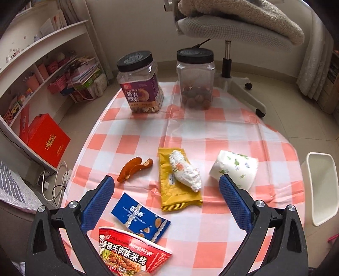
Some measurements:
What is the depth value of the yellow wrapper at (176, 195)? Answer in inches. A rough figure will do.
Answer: 9in
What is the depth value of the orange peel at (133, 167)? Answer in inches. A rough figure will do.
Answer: 11in
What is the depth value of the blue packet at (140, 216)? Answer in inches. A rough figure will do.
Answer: 8in
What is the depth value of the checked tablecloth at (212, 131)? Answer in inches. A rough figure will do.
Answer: 12in
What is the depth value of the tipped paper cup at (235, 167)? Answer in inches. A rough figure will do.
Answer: 8in
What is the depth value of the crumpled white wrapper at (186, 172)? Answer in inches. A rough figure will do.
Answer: 9in
